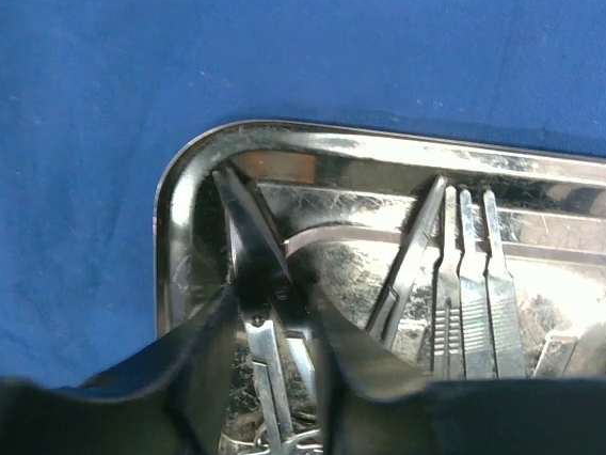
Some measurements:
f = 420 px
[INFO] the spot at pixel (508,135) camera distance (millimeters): 131
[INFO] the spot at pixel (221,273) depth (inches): 5.7
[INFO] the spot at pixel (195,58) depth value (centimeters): 12.0
